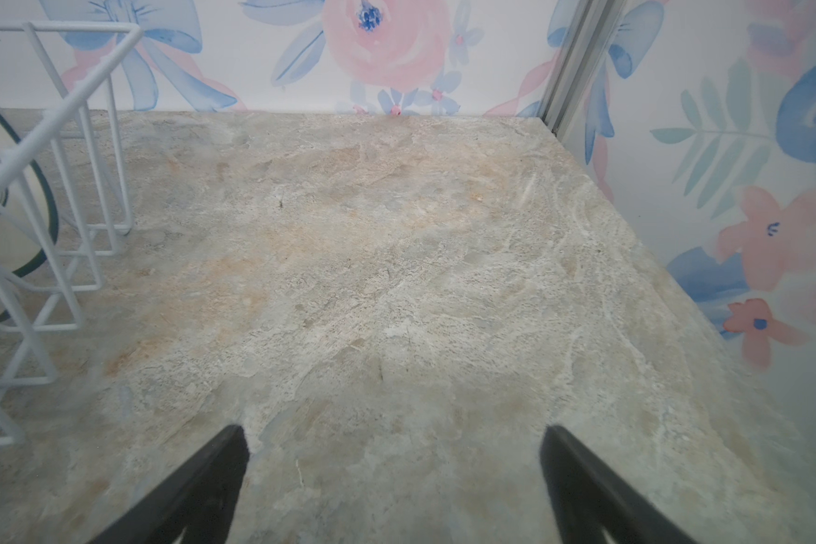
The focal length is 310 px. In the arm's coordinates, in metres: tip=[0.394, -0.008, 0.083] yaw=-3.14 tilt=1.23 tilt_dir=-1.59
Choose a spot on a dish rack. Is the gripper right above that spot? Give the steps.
Dish rack: at (117, 227)
Going straight down, the gripper lands at: (381, 490)
Gap right in the image ≈ -0.198 m
Gap up in the image ≈ 0.151 m
Image right, in the arm's axes = (cos(yaw), sin(yaw)) = (cos(-3.14), sin(-3.14)) = (-1.000, -0.002)
Image up, in the arm's axes = (-sin(yaw), cos(yaw)) = (0.002, -1.000)
Move = gap right × image right + gap up × image up = -0.198 × (-1.000, -0.002) + 0.151 × (0.002, -1.000) = (0.198, -0.151) m
New position = tip + move = (0.394, -0.008) + (0.198, -0.151) = (0.592, -0.159) m
Length of the move = √(0.198² + (-0.151)²) = 0.249 m
Lined up (within 0.02 m)? 0.249 ≥ 0.02, so no
